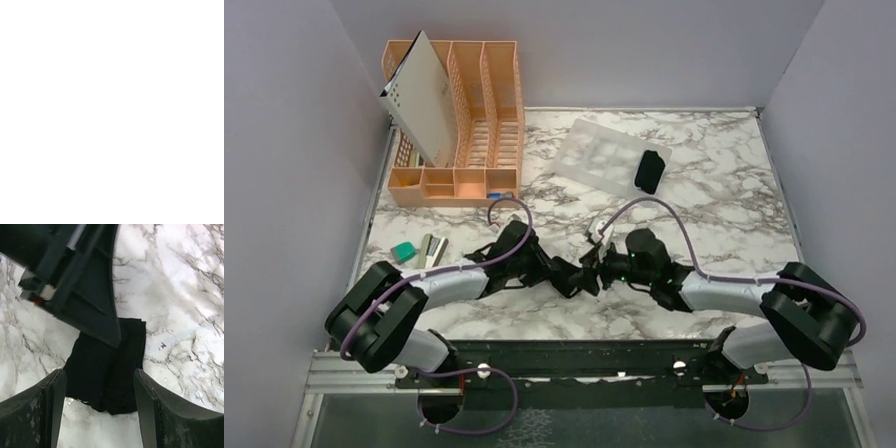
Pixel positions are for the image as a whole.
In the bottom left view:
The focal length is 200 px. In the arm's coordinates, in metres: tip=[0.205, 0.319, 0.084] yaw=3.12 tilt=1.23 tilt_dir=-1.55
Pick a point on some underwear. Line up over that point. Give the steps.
Underwear: pixel (106, 372)
Going straight down, the gripper lands at: (109, 387)
Error right in the picture ≈ -0.001 m
Error up in the picture ≈ 0.013 m
Picture right, in the arm's axes = (cos(yaw), sin(yaw)) = (cos(3.12), sin(3.12)) = (-1.000, 0.022)
Picture up, in the arm's axes = (-sin(yaw), cos(yaw)) = (-0.022, -1.000)
Move = error right · picture right + error up · picture up = -0.001 · (-1.000, 0.022) + 0.013 · (-0.022, -1.000) = (0.001, -0.013) m
Target = tip + move = (0.205, 0.319) + (0.001, -0.013) = (0.206, 0.306) m
Distance to move = √(0.001² + (-0.013)²) = 0.013 m
Lined up already (within 0.02 m)? 0.013 < 0.02, so yes
